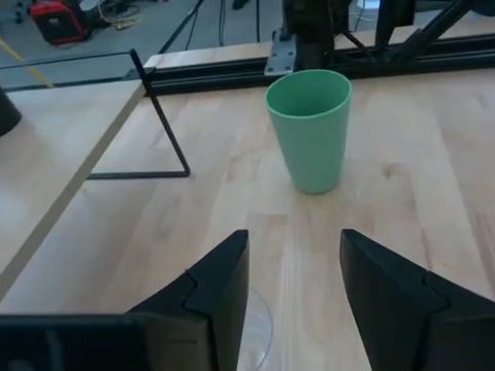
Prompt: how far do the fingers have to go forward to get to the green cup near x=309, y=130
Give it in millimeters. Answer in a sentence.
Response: Along the tool axis, the green cup near x=309, y=130 sits beyond the tool tip by 215 mm.

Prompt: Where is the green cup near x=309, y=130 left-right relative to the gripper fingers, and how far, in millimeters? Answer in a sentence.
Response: Measured left/right from the fingertips, the green cup near x=309, y=130 sits 30 mm right.

